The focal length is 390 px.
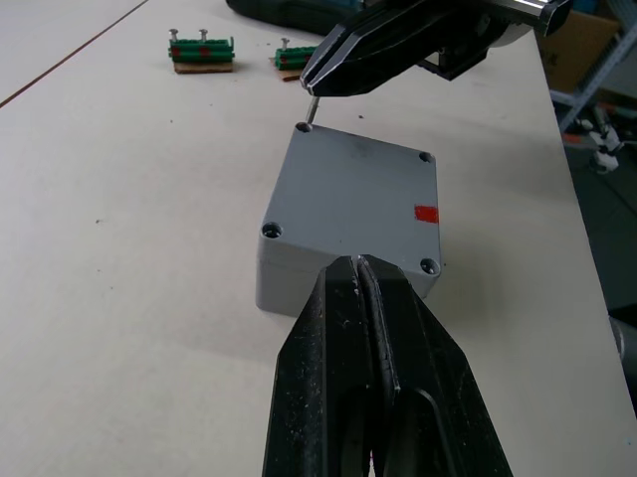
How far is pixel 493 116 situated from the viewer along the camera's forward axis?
1.084ft

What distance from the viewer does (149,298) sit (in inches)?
7.12

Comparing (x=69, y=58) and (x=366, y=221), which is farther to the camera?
(x=69, y=58)

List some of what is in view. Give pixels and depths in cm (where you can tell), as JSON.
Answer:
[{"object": "lid", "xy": [354, 197], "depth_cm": 16.7}, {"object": "small screw", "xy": [311, 110]}, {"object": "small red sticker", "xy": [425, 214], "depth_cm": 16.9}]

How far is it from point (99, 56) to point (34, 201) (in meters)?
0.148

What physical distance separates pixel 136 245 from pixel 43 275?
0.042 metres

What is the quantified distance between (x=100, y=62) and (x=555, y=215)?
34.5cm

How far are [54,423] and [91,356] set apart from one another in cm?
2.6

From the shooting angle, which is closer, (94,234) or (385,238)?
(385,238)

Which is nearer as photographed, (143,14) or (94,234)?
(94,234)

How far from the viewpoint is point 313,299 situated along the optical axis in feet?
0.252

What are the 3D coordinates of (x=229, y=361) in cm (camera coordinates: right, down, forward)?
(-3.9, 5.3, 16.9)

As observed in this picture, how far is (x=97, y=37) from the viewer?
309 millimetres

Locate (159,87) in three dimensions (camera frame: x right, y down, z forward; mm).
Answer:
(-115, -108, 279)

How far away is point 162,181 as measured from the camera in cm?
22.6

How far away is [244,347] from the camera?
0.174 meters

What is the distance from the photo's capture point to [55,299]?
0.172 meters

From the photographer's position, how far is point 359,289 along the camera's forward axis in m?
0.076
